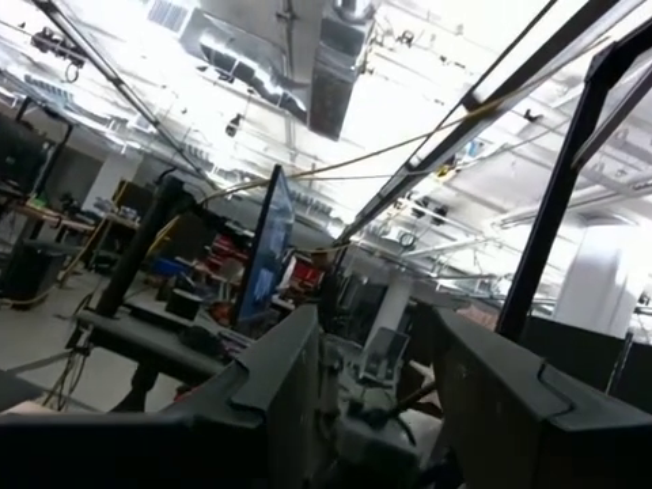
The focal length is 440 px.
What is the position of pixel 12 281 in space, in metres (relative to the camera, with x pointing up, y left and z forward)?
(-0.333, 2.780, 3.944)

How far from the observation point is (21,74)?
5187 mm

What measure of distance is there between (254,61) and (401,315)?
333.1 cm

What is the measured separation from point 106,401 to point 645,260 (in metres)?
4.517

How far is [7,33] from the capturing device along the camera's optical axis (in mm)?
5081

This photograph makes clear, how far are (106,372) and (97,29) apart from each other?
11.842ft

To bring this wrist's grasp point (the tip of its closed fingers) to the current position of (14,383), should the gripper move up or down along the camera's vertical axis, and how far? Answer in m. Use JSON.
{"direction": "down", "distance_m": 0.820}

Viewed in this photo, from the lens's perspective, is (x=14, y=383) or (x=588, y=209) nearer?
(x=14, y=383)

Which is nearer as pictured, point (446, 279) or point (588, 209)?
point (588, 209)

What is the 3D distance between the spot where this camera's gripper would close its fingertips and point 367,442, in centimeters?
21.0

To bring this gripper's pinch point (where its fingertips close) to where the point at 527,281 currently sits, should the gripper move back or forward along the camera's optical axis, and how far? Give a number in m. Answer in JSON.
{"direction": "forward", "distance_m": 0.650}

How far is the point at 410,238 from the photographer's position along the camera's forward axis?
18.162ft

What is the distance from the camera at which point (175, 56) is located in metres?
4.706

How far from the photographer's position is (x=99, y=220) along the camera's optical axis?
5.283 metres

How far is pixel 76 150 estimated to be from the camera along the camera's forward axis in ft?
17.226

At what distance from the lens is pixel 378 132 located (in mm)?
4502

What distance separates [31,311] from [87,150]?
2161 mm

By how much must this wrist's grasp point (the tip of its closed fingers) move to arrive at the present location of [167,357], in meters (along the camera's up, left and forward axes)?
(-0.250, 0.389, 0.944)

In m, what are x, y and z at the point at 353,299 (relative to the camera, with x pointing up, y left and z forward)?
(-0.688, -0.354, 5.504)

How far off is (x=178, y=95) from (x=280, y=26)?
2234mm

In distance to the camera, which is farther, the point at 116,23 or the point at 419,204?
the point at 419,204

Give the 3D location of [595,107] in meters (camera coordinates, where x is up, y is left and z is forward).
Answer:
(0.251, -0.497, 0.793)

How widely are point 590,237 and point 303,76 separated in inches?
119.99

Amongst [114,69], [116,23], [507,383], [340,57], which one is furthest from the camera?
[114,69]

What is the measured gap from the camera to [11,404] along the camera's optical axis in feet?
8.011

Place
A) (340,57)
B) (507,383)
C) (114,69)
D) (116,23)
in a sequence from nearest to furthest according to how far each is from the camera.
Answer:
(507,383) < (340,57) < (116,23) < (114,69)

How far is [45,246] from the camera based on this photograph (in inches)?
164.48
